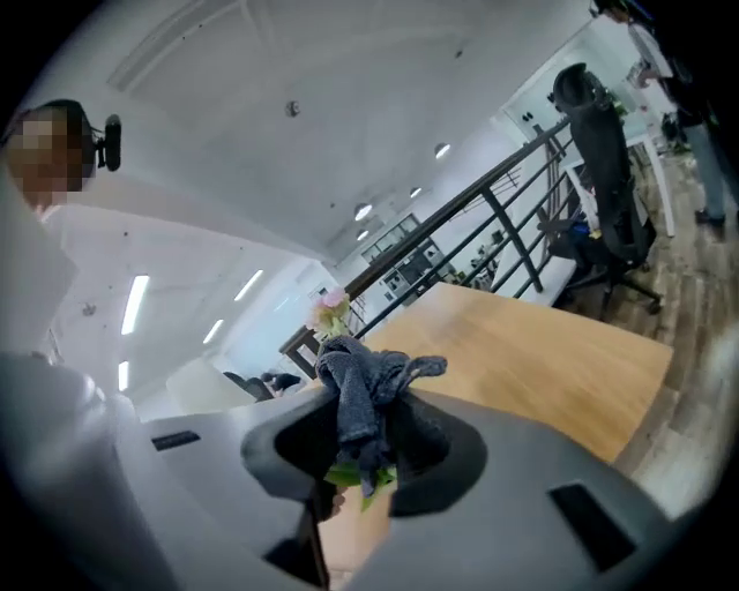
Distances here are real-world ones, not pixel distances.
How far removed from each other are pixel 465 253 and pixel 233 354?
986.1 cm

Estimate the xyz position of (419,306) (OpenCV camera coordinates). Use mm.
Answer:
(217, 32, 725)

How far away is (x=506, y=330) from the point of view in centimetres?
29.2

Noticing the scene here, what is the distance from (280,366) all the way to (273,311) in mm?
1784

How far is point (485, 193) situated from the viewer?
2.785 feet

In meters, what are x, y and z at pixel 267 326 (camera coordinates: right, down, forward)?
(-3.271, 0.873, 5.145)

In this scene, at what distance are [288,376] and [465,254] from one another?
7.682 m

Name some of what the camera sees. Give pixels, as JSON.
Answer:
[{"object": "dark grey-blue cloth", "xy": [367, 399]}]

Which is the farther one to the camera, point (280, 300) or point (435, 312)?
point (280, 300)

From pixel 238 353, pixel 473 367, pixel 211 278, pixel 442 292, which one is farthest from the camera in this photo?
pixel 238 353

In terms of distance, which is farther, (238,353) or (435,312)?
(238,353)

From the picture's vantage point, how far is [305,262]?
5.241m

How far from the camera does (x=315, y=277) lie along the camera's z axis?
5.310 metres

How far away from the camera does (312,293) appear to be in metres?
5.276

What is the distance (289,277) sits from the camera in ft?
17.165

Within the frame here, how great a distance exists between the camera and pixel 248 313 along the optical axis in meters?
5.137

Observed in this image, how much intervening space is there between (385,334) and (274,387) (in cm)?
246.1

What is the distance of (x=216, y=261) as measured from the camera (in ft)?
10.766
